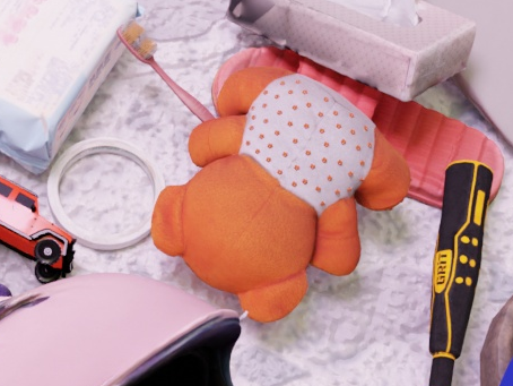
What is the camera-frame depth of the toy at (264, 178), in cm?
77.0
